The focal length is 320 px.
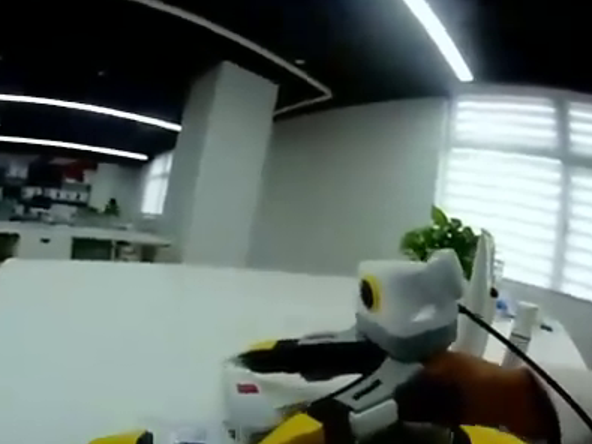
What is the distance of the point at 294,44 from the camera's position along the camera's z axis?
282.7 centimetres

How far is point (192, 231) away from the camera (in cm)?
282.6

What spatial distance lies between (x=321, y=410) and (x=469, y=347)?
0.211m

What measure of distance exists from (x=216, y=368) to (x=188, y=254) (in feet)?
8.758

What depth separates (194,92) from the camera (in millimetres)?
3247

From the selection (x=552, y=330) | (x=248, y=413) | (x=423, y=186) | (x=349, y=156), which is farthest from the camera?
(x=349, y=156)

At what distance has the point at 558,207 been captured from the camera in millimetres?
1955

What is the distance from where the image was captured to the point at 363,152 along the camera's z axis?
10.930 feet

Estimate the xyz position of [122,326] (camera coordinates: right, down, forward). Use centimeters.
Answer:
(-23.3, 12.7, 36.1)

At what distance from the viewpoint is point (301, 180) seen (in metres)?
3.837

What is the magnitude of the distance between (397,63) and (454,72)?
0.700m

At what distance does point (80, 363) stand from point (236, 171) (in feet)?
9.706

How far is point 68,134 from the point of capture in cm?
434.0

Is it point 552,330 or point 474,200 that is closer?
point 552,330

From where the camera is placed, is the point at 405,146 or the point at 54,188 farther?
the point at 54,188

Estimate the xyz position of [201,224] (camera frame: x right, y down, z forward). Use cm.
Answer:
(-87.4, 0.1, 288.3)

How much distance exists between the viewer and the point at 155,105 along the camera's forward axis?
410.9 cm

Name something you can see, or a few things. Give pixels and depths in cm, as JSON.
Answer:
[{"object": "tube", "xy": [254, 396], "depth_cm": 19.9}]
